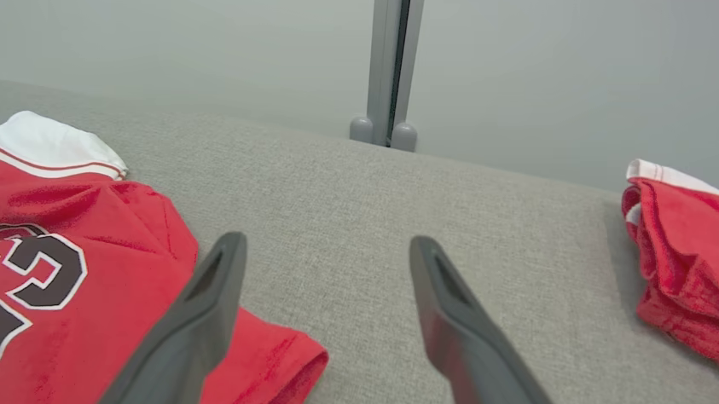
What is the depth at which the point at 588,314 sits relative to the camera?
0.816ft

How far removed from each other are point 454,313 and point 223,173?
292 millimetres

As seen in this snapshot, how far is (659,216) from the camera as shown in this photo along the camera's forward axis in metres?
0.265

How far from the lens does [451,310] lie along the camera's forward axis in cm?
8.3

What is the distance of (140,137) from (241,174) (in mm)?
124

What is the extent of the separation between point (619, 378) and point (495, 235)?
115mm

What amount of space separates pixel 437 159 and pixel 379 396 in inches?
10.05

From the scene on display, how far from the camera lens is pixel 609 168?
634 mm

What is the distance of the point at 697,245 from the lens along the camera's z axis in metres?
0.249

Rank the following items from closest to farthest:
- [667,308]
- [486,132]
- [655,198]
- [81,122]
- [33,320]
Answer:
[33,320] < [667,308] < [655,198] < [81,122] < [486,132]

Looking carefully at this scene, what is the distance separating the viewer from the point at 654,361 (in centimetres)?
22.7

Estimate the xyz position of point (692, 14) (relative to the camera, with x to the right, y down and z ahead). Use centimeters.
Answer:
(38.6, -21.8, 50.2)

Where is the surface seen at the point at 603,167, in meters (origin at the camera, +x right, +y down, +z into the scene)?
(0.359, -0.051, 0.638)

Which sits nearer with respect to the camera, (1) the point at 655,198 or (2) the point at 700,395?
(2) the point at 700,395

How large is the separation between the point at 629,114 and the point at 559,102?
9.0 centimetres

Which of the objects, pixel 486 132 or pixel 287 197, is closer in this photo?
pixel 287 197

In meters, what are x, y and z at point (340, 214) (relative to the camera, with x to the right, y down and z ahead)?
(-0.015, 0.009, 0.304)

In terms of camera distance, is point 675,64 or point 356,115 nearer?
point 675,64

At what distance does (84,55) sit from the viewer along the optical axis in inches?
31.60

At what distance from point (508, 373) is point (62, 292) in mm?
234

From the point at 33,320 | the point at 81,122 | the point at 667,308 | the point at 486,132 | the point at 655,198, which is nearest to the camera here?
the point at 33,320

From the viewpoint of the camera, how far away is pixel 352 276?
25.5cm

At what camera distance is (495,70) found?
60.3 cm
